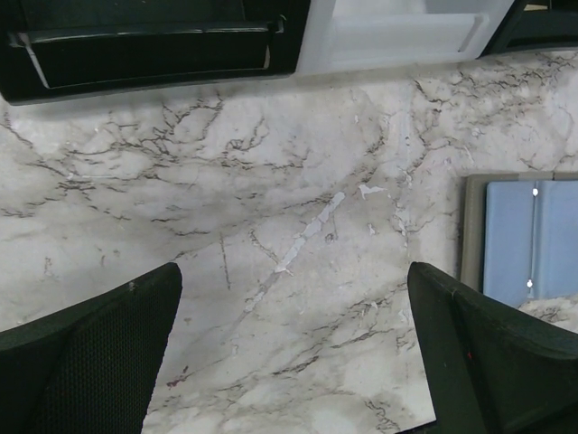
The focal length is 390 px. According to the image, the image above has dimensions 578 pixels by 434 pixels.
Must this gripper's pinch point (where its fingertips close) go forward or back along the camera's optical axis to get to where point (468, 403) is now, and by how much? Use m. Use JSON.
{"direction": "back", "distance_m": 0.057}

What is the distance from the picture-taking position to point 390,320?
263mm

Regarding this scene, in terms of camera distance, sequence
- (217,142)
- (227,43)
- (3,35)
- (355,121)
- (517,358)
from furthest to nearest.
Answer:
(355,121) > (217,142) > (227,43) > (3,35) > (517,358)

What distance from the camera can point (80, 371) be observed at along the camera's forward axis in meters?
0.09

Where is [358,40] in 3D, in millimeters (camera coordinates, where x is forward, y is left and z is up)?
(190, -34, 86)

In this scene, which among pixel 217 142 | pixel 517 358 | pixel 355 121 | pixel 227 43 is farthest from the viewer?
pixel 355 121

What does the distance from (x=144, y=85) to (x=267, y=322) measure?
0.14 meters

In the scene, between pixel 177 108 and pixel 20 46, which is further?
pixel 177 108

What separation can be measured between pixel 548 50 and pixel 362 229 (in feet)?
0.57

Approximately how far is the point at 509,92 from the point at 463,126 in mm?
52

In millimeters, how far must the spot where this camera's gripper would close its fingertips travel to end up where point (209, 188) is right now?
85

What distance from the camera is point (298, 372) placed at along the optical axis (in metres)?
0.24

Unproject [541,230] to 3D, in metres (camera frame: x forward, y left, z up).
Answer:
(0.293, -0.198, -0.010)

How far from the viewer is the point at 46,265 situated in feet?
0.62

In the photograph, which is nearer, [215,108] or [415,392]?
[215,108]

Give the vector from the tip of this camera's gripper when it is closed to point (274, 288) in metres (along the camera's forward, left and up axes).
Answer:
(0.082, 0.011, -0.022)

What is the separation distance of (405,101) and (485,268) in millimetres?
130

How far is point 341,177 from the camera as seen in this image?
240 millimetres

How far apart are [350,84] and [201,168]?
0.337 ft

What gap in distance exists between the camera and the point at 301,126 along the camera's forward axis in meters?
0.23

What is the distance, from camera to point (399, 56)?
210mm

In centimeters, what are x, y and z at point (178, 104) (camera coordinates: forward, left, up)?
(20.3, 5.6, 5.7)

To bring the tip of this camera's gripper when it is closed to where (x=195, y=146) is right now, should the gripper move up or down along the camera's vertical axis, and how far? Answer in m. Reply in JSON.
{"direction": "up", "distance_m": 0.057}

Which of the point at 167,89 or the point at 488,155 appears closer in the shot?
the point at 167,89

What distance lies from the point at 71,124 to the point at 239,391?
0.17 metres

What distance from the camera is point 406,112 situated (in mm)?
251

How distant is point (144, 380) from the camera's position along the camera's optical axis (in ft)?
0.39
